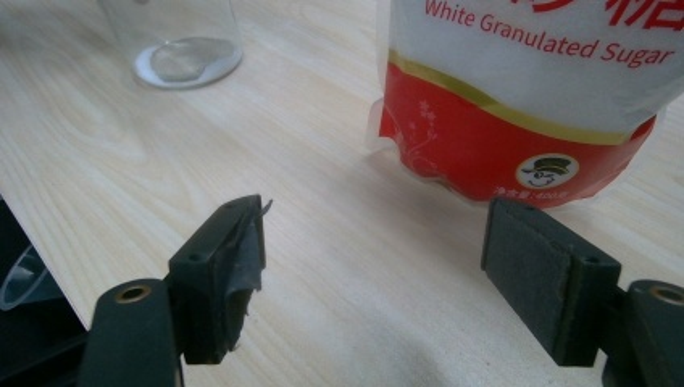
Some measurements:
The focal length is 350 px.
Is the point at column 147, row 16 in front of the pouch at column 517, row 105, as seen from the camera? No
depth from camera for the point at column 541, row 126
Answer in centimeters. 12 cm
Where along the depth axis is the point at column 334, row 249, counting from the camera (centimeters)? 17 cm
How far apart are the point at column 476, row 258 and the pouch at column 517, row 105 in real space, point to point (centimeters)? 7 cm
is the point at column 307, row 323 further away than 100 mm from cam Yes
